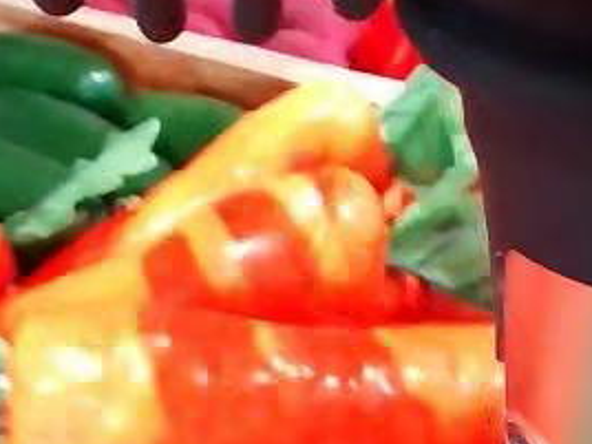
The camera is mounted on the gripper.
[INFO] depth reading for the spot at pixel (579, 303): 7.3 centimetres
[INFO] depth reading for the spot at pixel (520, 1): 5.7 centimetres
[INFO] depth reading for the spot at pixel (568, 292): 7.3 centimetres
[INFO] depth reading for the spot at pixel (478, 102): 6.6 centimetres
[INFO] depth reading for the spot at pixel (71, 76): 30.2 centimetres
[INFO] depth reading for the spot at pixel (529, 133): 6.4 centimetres
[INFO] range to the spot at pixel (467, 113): 7.0 centimetres
